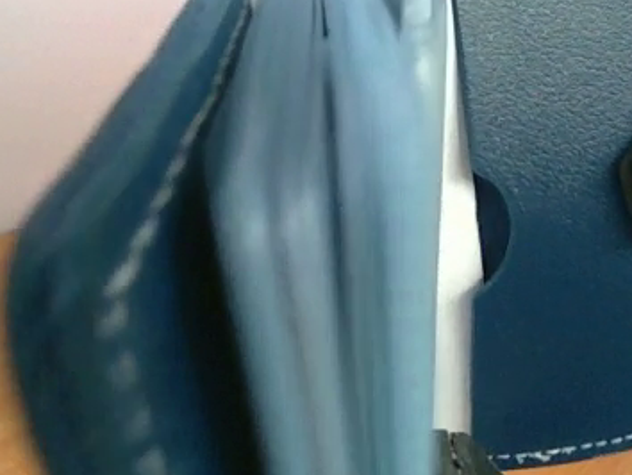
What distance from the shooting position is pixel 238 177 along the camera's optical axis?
6.2cm

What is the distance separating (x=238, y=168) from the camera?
63mm

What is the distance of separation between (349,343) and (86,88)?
2.002 feet

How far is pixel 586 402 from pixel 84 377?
9.7 cm

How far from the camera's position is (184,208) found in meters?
0.060

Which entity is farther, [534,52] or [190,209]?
[534,52]

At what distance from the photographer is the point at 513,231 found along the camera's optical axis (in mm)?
109

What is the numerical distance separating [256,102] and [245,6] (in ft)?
0.066

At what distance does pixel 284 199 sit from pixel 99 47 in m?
0.601

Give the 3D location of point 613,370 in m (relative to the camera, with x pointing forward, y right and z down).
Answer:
(0.121, 0.052, 0.023)

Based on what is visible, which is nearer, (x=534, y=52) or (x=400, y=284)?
(x=400, y=284)

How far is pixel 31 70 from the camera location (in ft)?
1.884

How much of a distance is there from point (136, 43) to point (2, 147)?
14.9cm

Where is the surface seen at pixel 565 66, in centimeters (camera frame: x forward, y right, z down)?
(10.4, 3.8, -2.6)

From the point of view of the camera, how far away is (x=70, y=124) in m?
0.633

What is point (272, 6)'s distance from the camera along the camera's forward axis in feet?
0.274

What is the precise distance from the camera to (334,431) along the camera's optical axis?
0.220ft

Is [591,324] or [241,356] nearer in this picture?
[241,356]

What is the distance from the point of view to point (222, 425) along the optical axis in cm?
6.2

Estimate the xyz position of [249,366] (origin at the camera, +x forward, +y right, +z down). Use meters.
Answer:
(0.064, -0.006, 0.012)
